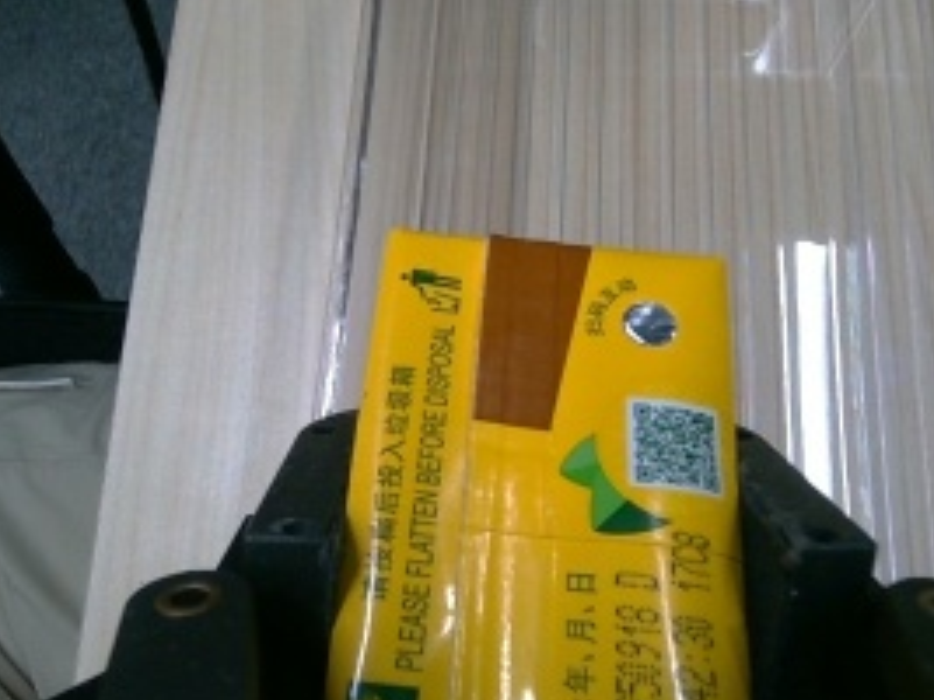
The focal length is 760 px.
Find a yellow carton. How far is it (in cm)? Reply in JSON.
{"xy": [536, 694], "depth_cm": 7.1}
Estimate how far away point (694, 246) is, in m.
0.21
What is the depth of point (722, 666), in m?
0.07
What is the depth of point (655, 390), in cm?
8.2
